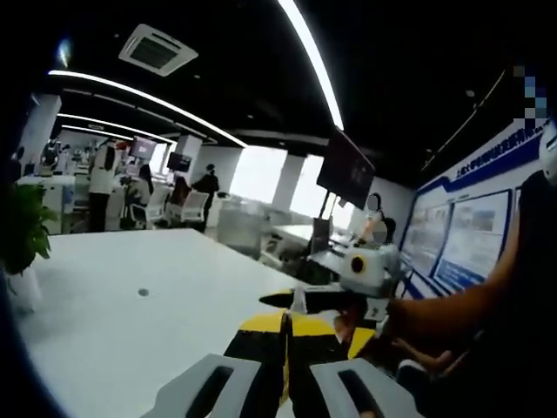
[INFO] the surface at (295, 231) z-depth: 2.63 meters
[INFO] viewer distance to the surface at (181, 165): 3.04 meters
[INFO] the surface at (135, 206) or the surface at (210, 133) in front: the surface at (135, 206)
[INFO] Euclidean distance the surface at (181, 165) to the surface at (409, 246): 4.81 meters
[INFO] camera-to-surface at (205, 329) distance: 0.41 meters
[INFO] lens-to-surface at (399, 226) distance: 3.86 meters
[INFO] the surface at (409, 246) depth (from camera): 3.13 meters
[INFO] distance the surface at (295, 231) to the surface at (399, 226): 2.87 meters
